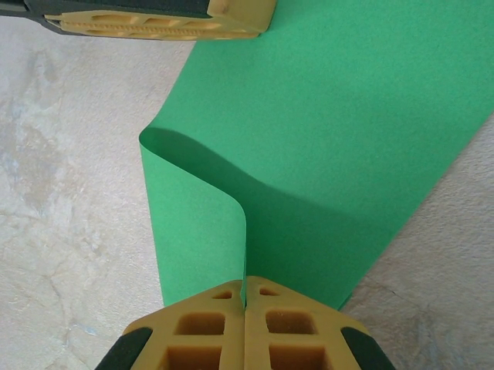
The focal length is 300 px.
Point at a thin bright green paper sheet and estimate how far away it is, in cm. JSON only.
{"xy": [316, 129], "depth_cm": 9.6}
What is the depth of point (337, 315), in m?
0.069
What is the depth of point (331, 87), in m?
0.094
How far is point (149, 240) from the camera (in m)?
0.131
